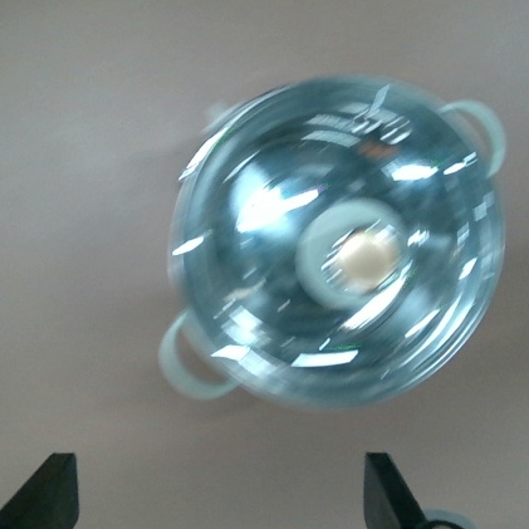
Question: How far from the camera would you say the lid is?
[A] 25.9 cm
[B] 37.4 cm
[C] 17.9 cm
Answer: B

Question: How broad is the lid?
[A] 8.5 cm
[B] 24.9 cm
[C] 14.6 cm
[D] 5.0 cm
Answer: B

